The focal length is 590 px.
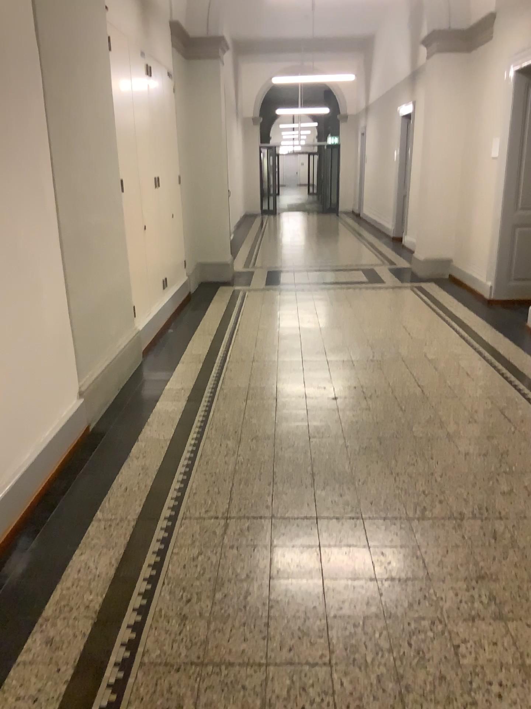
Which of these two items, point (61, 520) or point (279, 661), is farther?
point (61, 520)

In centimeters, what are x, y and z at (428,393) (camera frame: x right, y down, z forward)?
(115, 32, 410)

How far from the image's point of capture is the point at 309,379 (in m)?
4.42

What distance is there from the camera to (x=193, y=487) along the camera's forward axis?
294cm

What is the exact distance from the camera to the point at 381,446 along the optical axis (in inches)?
132

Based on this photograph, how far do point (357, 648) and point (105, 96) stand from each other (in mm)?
3775

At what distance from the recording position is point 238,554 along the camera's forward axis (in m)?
2.41

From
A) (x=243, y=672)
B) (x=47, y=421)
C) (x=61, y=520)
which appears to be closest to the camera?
(x=243, y=672)

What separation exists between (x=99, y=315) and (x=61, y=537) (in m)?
1.78

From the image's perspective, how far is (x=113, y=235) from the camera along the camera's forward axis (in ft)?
13.9

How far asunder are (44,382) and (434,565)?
201cm

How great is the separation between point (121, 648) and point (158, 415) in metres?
2.00

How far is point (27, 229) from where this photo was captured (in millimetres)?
2766

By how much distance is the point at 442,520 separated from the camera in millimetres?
2605

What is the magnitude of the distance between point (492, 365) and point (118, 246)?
3.02 metres

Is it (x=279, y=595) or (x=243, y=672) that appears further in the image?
(x=279, y=595)

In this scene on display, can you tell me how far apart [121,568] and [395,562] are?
3.57 ft

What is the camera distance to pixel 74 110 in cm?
347

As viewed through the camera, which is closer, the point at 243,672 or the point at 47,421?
the point at 243,672

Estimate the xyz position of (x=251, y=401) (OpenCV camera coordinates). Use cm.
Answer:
(-9, 38, 404)

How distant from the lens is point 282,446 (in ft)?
11.1

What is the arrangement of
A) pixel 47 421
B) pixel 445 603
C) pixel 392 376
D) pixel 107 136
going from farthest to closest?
pixel 392 376 > pixel 107 136 > pixel 47 421 > pixel 445 603

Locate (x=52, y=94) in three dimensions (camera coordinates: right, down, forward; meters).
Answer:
(-1.12, -1.33, 3.10)
